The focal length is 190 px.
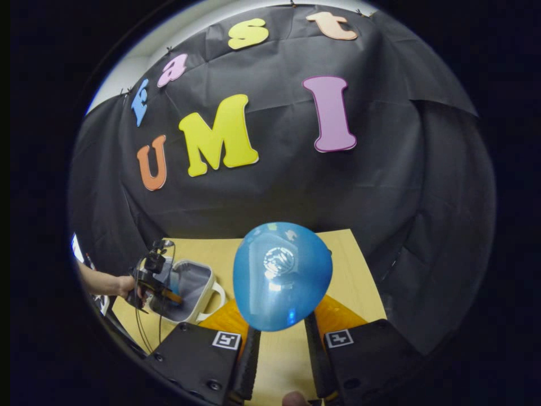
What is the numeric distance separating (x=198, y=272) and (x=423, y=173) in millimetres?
1089

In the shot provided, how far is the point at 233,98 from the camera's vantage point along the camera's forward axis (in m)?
0.61

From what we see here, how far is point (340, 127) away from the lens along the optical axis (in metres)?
0.60

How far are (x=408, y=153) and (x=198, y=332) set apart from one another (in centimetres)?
86.6

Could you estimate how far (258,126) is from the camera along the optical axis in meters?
0.65

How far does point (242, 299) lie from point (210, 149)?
76.0 centimetres

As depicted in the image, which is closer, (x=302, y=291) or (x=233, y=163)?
(x=302, y=291)

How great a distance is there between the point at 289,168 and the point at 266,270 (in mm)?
661

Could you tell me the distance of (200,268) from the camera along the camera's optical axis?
2.094 ft

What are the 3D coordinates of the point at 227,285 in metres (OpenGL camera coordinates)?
(-0.164, -0.345, -0.622)

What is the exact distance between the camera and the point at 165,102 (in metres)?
0.64

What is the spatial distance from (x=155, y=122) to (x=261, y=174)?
24.30 inches

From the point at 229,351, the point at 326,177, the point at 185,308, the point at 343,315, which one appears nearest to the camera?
the point at 229,351

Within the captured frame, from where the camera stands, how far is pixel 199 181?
2.632 feet

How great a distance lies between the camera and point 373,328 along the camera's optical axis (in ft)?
0.19

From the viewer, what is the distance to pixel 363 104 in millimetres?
550

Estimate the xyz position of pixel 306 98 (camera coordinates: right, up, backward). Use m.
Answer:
(0.125, 0.438, -0.575)

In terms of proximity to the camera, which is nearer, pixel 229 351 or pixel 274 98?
pixel 229 351

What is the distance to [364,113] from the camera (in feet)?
1.86

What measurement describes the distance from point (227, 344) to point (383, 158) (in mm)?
793

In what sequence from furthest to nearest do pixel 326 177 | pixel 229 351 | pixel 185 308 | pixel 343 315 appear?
pixel 326 177
pixel 185 308
pixel 343 315
pixel 229 351

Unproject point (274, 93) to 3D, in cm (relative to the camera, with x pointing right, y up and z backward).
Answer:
(1.1, 46.9, -58.4)

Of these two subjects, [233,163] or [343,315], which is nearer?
[343,315]
